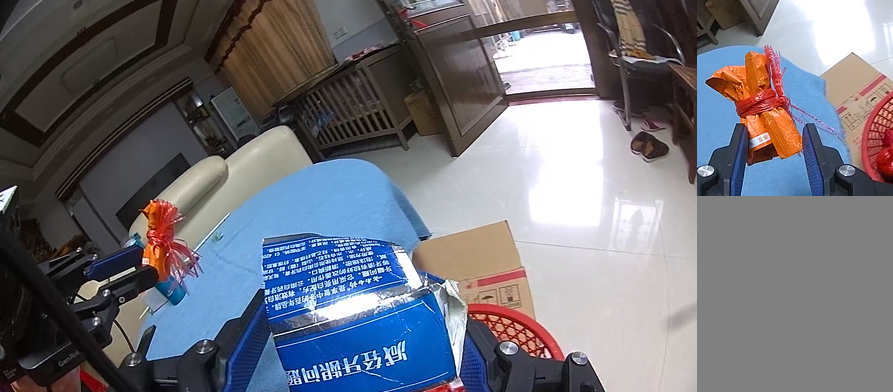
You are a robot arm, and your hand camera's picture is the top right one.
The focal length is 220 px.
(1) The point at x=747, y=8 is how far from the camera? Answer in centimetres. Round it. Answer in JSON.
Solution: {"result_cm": 165}
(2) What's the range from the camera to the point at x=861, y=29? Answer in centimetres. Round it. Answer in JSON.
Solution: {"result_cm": 139}
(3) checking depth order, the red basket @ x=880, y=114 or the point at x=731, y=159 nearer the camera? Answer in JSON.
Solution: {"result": "point at x=731, y=159"}
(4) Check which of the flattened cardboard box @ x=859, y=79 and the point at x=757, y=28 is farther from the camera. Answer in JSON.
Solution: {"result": "point at x=757, y=28"}
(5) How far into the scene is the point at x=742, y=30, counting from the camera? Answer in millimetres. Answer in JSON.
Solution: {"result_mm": 2049}
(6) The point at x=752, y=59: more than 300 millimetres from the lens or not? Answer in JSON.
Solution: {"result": false}
